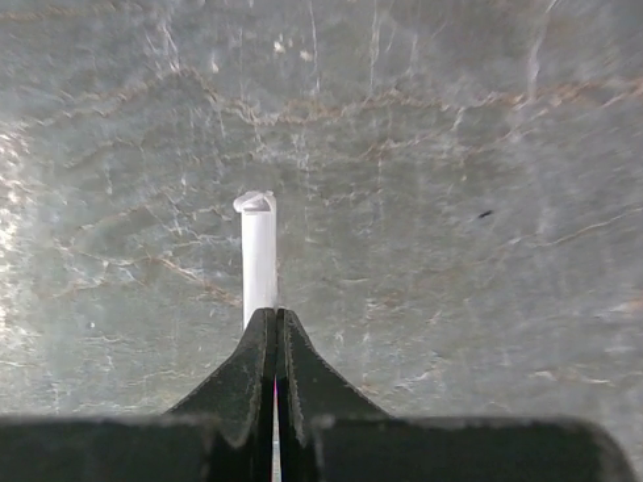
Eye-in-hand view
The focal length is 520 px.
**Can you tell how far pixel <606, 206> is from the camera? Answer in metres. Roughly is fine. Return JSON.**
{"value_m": 0.24}

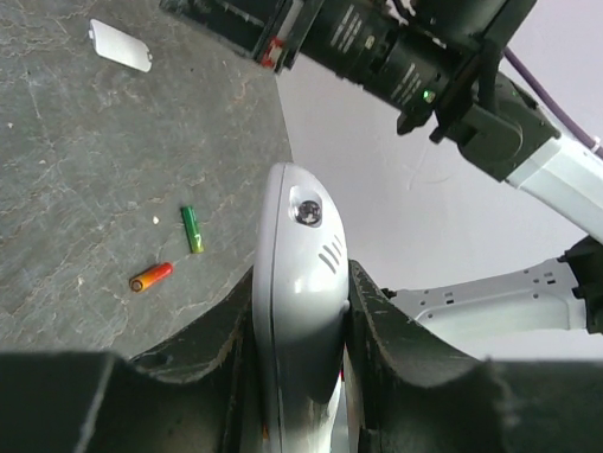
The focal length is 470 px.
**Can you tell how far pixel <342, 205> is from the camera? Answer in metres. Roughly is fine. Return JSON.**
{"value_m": 0.84}

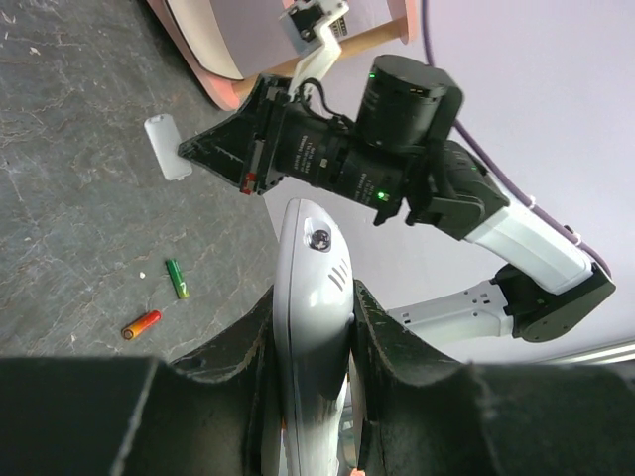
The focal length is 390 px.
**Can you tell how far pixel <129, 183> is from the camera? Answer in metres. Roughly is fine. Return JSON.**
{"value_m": 0.38}

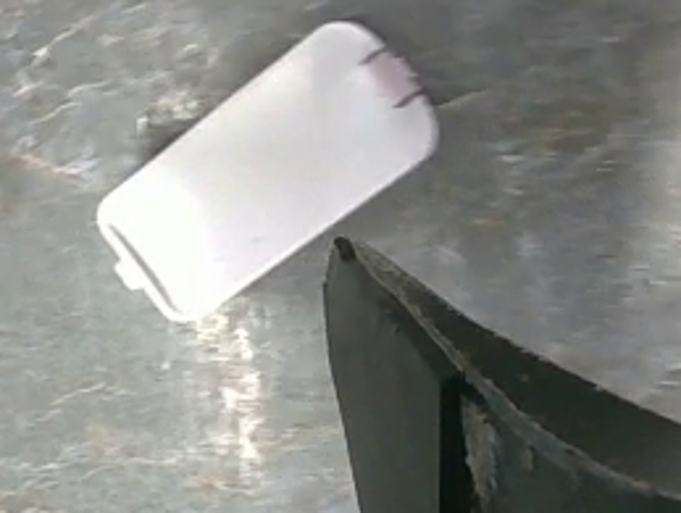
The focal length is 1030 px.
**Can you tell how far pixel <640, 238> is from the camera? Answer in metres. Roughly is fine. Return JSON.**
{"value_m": 0.17}

